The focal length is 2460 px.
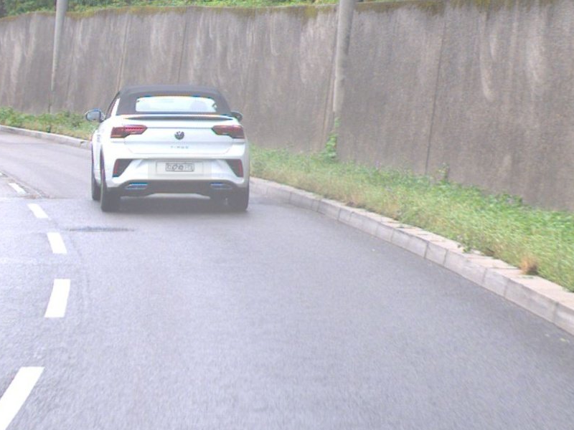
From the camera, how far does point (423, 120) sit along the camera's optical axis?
107ft

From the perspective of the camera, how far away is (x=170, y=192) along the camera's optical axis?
28.7m

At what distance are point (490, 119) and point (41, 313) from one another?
12.6m

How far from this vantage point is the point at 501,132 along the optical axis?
90.4ft

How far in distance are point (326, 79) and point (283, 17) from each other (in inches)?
212

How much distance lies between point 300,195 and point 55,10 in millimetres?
44038

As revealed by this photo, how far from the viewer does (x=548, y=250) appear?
62.3 feet

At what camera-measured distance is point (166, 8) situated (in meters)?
58.5

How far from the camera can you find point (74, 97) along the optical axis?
7020 centimetres

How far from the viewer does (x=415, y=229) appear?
2396cm

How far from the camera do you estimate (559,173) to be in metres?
24.5

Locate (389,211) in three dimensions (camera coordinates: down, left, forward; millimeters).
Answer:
(-38, -1114, 26879)

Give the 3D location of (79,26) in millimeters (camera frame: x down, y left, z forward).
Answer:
(-5377, 5986, 70872)

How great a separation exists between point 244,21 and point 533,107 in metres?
23.5

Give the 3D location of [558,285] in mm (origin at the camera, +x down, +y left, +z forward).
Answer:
(500, -1925, 17398)

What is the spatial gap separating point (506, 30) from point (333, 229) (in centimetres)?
406

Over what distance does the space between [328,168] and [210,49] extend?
1988 centimetres

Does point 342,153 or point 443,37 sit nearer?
point 443,37

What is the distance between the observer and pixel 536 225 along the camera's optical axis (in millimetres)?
20349
